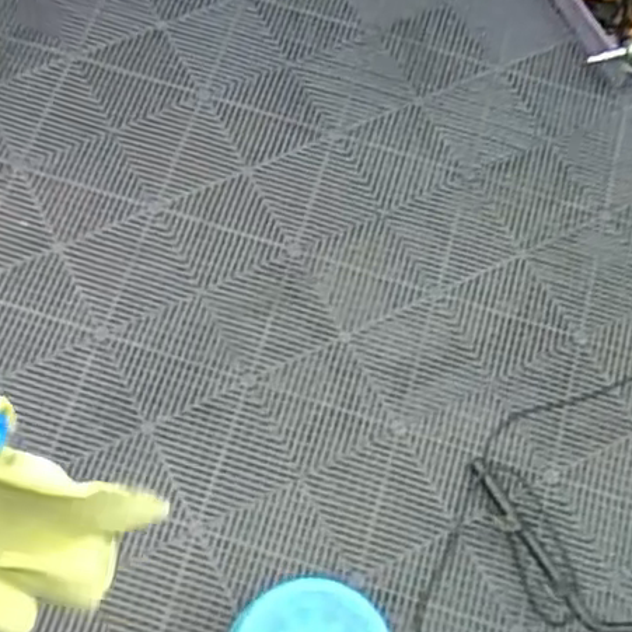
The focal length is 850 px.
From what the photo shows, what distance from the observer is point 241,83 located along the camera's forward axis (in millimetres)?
1792

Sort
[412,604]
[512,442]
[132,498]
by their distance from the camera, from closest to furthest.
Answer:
[132,498] → [412,604] → [512,442]

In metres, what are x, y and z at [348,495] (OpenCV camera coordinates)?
(0.056, 0.314, 1.455)

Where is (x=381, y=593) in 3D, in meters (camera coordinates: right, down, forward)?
(0.110, 0.464, 1.379)

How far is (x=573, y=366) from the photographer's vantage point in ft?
5.232

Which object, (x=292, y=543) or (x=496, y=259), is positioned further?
(x=496, y=259)

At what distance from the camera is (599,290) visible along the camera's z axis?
166.2cm

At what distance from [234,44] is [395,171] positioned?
0.459 m

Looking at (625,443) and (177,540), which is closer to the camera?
(177,540)

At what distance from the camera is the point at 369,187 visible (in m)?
1.727

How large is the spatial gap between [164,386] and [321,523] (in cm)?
37.1

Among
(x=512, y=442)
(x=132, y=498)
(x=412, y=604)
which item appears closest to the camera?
(x=132, y=498)

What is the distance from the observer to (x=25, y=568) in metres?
0.760

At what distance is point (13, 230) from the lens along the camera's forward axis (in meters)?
1.617

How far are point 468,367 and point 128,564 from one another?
705 millimetres

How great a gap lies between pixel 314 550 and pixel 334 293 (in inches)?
19.24

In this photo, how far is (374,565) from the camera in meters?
1.397

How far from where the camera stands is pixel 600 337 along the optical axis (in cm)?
161.7

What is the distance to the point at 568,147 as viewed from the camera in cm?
178.8

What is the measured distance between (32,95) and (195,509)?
94.8cm

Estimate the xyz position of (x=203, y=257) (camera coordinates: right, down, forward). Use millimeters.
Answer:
(-216, -110, 1625)

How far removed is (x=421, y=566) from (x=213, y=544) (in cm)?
35.4
